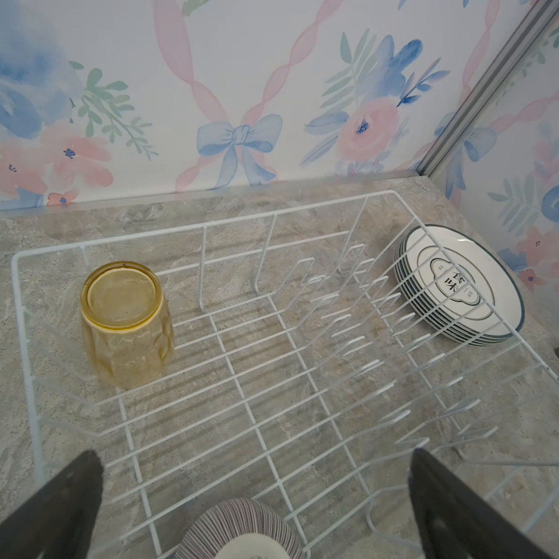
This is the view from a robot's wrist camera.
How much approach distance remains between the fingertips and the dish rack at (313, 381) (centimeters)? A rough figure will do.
21 cm ahead.
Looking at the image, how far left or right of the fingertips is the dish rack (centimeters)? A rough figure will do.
Approximately 7 cm to the right.
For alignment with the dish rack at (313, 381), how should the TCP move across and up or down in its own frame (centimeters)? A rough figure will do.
It's 7 cm to the right and 16 cm down.
